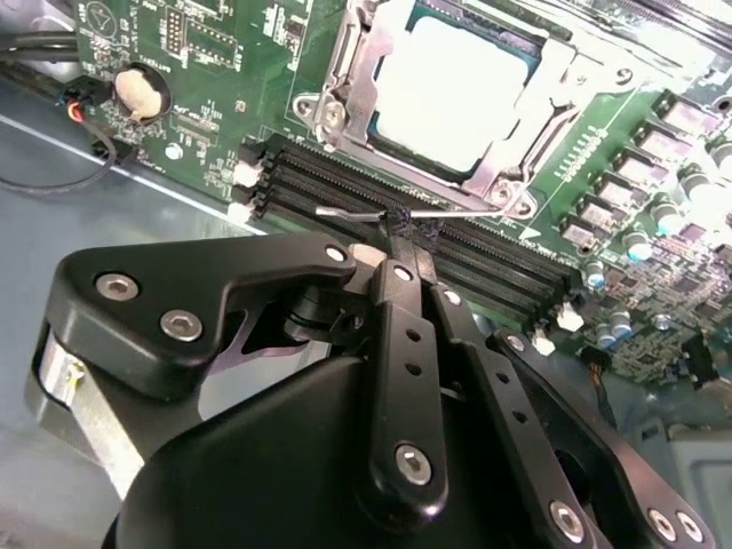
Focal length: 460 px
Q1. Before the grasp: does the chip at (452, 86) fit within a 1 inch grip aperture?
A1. No

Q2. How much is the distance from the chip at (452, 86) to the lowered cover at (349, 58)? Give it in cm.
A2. 3.6 centimetres

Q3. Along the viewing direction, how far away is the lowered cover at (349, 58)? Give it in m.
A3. 0.153 metres

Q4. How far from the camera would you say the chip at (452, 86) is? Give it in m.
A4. 0.148 metres

